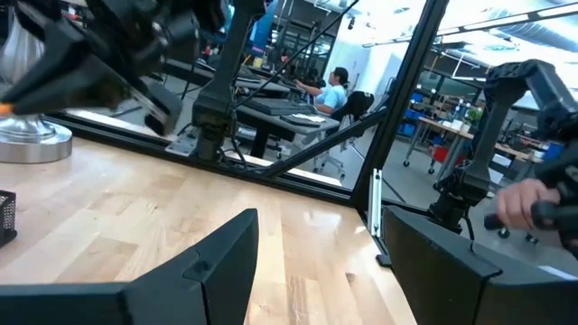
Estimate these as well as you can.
Operator: hey which is further back, point x=344, y=278 or point x=131, y=143
Robot: point x=131, y=143
Operator: What depth would a depth sensor at the camera report for point x=507, y=99, in mm? Leave out the unit.
Robot: 613
Operator: Say which is more distant from the camera: point x=169, y=209 or point x=41, y=262.
Robot: point x=169, y=209
Operator: Point x=169, y=209 to point x=232, y=91, how far, in mm? Leave out the unit.
Robot: 271
